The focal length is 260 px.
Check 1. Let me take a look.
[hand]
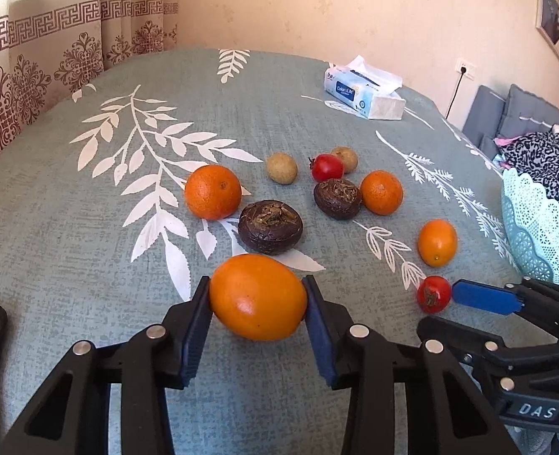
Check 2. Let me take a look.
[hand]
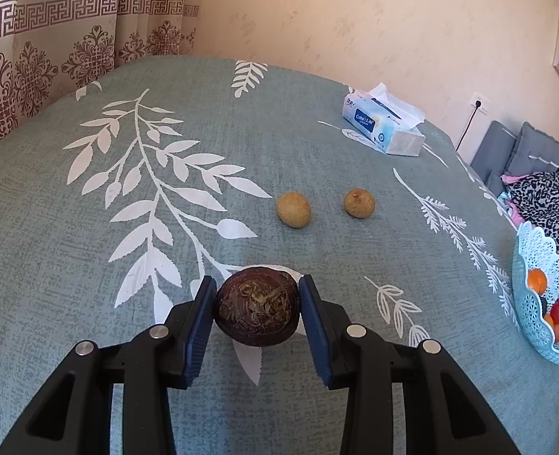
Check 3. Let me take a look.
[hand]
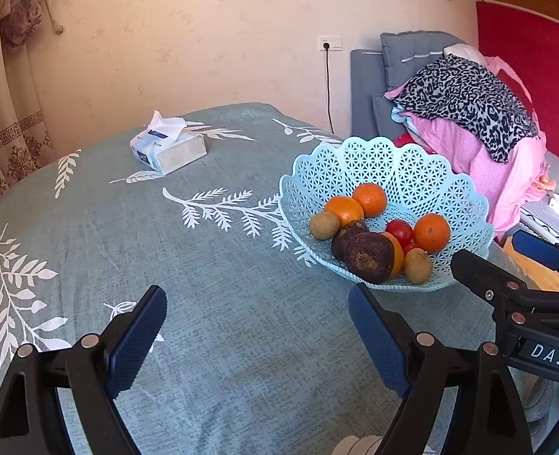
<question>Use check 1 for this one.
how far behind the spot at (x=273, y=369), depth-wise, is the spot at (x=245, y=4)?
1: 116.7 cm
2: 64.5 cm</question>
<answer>2</answer>
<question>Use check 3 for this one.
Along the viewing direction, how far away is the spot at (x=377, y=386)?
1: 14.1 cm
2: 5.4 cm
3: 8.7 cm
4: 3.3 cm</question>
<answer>1</answer>
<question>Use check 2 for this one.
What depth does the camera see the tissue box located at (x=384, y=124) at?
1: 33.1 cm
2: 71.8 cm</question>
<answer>1</answer>
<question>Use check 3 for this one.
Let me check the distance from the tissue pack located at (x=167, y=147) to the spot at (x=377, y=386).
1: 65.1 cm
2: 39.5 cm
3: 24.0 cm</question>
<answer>2</answer>
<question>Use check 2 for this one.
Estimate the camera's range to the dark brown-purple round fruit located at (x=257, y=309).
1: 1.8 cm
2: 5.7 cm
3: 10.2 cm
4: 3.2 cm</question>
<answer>3</answer>
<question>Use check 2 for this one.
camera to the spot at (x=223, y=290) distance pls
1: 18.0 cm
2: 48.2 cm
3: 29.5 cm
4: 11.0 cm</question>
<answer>4</answer>
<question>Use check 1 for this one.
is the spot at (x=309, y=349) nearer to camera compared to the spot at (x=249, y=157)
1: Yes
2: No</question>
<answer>1</answer>
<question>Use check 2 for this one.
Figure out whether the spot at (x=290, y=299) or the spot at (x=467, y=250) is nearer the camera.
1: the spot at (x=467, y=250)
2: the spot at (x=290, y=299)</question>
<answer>2</answer>
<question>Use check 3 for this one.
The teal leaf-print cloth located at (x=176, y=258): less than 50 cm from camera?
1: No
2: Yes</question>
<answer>2</answer>
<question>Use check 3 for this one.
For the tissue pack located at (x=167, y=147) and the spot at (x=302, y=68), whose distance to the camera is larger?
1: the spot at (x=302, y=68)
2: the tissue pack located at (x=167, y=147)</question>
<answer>1</answer>
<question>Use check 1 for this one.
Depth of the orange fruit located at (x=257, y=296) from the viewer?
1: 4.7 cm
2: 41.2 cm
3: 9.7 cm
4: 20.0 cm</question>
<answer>3</answer>
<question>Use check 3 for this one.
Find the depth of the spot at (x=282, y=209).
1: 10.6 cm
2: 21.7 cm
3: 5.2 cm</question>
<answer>2</answer>
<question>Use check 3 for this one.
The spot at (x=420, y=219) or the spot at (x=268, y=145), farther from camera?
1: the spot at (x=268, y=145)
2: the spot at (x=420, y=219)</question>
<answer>1</answer>
